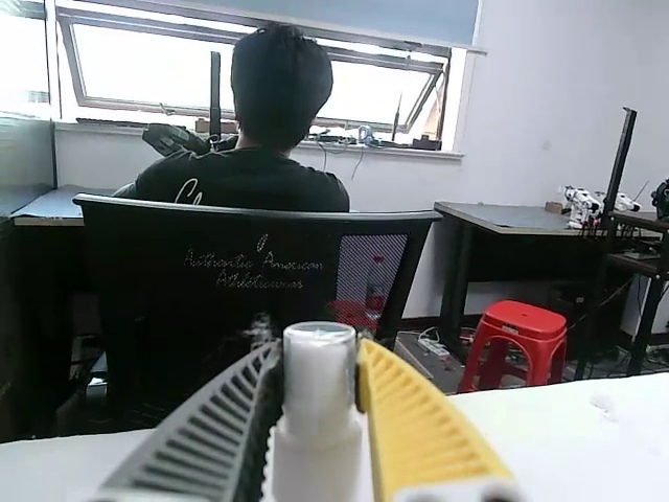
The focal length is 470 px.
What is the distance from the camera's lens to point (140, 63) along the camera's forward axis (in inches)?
78.95

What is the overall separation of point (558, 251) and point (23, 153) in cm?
242.6

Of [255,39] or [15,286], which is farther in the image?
[15,286]

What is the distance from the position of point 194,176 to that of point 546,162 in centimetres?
221.9

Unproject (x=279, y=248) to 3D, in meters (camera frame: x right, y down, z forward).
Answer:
(-0.080, -0.007, 0.688)

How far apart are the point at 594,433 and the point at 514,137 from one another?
2198 mm

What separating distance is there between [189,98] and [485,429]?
1960 mm

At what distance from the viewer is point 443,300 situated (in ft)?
8.49

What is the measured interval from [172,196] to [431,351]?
1766 mm

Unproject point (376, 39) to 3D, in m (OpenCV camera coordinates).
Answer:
(0.196, -0.989, 2.189)

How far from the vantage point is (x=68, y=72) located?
6.367 feet

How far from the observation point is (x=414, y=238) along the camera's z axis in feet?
2.45

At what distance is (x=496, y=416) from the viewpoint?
554 millimetres

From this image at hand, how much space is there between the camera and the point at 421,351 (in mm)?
2332

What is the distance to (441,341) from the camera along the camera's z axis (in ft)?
8.09

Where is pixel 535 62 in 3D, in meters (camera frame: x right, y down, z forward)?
(1.005, -0.954, 2.368)

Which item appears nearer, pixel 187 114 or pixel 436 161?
pixel 187 114

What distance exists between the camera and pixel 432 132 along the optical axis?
2420 millimetres

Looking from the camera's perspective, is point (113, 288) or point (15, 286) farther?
point (15, 286)

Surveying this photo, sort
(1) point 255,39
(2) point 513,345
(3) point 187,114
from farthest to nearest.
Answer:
1. (3) point 187,114
2. (2) point 513,345
3. (1) point 255,39

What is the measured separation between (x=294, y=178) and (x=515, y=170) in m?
1.98

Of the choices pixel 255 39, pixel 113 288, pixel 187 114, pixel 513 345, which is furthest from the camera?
pixel 187 114

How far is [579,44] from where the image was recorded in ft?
7.83
